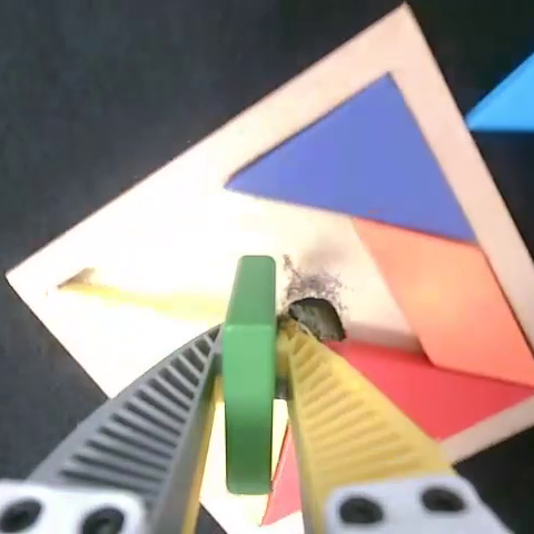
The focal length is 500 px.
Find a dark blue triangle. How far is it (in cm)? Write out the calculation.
Position in the image: (362, 161)
Edges: (349, 214), (378, 80)
Size in the image = sqrt((378 - 349)^2 + (214 - 80)^2) = 137 px
Actual size: about 3.1 cm
Depth = focal length * actual size / size in the image = 500 * 3.1 / 137 = 11.3 cm
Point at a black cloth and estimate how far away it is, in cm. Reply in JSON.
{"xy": [58, 102], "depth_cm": 12.4}
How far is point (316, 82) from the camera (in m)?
0.115
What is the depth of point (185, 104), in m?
0.123
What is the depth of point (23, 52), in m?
0.121
